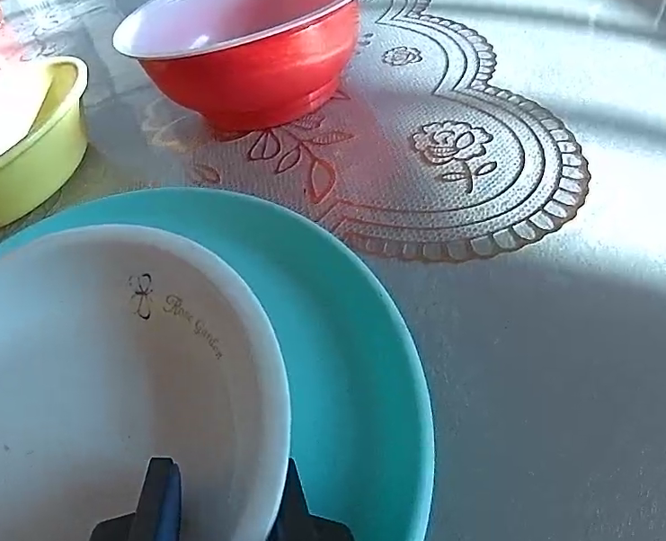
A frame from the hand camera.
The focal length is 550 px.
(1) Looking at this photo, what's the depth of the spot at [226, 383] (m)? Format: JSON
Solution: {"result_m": 0.13}
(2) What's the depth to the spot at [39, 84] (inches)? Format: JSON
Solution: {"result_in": 10}
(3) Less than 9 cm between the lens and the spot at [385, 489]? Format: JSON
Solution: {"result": false}
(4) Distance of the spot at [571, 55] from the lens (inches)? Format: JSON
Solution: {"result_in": 10}
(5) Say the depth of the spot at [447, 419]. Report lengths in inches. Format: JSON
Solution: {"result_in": 5}
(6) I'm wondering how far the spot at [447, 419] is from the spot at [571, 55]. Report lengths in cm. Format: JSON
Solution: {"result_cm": 21}
